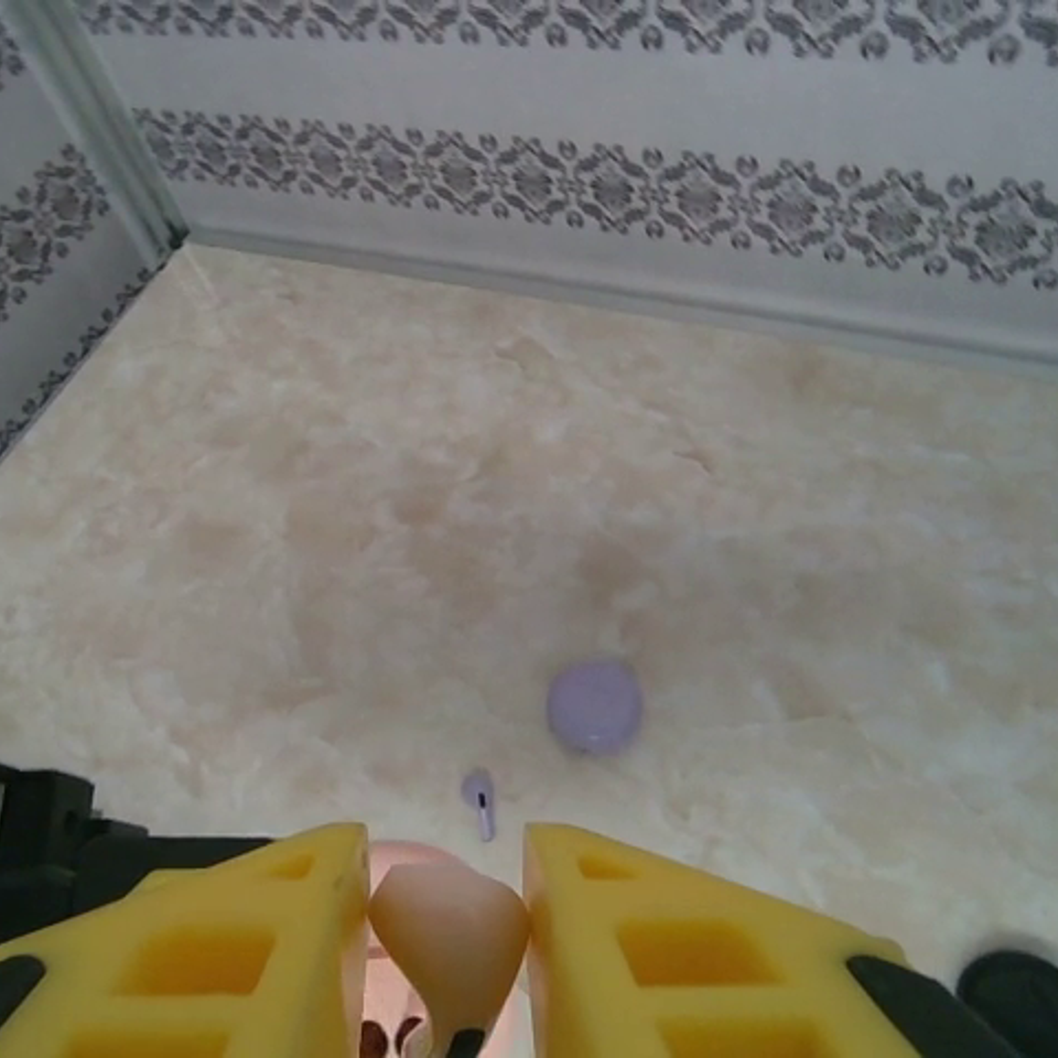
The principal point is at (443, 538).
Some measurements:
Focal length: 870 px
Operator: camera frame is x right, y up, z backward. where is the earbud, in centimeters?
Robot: [2.1, -13.5, -44.7]
